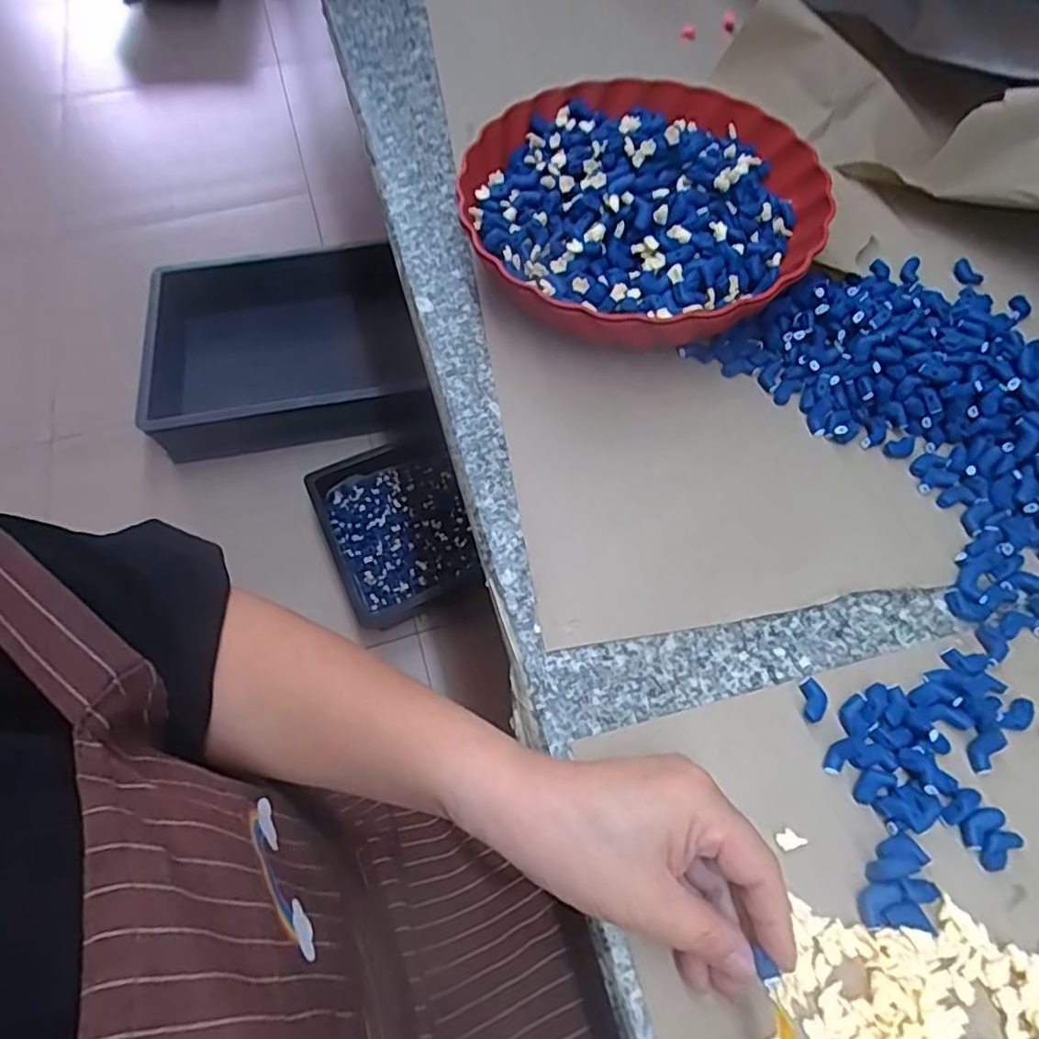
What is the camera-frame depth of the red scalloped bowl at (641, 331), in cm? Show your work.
Opposite edges: (458, 212), (834, 212)
Actual size parallel to the image plane ~ 26.3 cm
Apparent size = 834 - 458 = 376 px
Focal length ~ 650 px
Depth = focal length * actual size / apparent size = 650 * 26.3 / 376 = 45.5 cm
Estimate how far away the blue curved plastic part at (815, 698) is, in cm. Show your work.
Opposite edges: (809, 677), (817, 723)
Actual size parallel to the image plane ~ 2.3 cm
Apparent size = sqrt((817 - 809)**2 + (723 - 677)**2) = 47 px
Depth = focal length * actual size / apparent size = 650 * 2.3 / 47 = 31.8 cm
